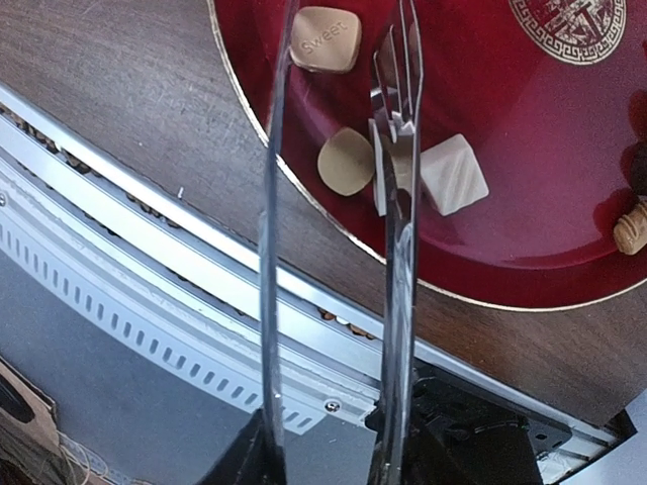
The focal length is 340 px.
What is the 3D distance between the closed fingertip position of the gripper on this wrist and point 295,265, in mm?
94

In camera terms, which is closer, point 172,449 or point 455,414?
point 455,414

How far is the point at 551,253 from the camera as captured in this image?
0.510 feet

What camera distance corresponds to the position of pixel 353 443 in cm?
23.7

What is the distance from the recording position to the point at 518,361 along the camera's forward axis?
194 millimetres

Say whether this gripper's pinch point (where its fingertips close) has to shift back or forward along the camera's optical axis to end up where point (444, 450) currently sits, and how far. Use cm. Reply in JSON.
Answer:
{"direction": "back", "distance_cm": 2.6}

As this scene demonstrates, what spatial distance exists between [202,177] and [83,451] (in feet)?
1.524

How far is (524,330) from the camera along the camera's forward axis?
183 millimetres

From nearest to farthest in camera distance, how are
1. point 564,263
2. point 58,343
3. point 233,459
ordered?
point 233,459, point 564,263, point 58,343

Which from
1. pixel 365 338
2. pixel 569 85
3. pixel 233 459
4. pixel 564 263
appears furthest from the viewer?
pixel 365 338

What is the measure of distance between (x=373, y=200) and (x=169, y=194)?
102 millimetres

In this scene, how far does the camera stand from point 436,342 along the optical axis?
0.190 metres

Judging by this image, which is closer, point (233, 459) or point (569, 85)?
point (233, 459)

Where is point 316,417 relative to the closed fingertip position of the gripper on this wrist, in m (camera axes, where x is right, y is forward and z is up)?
(-0.010, 0.132, -0.073)

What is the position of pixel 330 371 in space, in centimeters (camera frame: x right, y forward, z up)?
(0.1, 20.5, -8.2)

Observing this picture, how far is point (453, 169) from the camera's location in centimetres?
12.7

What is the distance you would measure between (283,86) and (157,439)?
13.10 inches

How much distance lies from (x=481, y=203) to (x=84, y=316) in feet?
0.875

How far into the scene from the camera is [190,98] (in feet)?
0.457

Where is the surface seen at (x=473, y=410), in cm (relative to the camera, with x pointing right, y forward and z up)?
(10.2, 20.6, -12.0)

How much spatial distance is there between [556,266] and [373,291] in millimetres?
103

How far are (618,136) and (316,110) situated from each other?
5.91 inches

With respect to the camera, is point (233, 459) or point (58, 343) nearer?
point (233, 459)

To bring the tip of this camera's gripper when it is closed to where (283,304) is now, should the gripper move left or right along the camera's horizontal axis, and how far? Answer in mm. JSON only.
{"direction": "left", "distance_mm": 26}

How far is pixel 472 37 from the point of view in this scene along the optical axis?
11.5cm

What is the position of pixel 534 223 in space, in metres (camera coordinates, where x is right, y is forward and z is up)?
(0.102, 0.149, 0.008)

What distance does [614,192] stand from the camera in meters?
0.136
